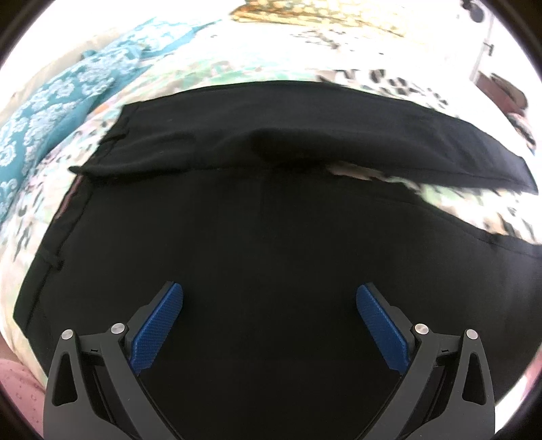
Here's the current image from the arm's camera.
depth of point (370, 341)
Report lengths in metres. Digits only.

0.091

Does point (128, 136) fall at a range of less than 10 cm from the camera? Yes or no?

No

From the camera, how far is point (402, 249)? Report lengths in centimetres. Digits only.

11.4

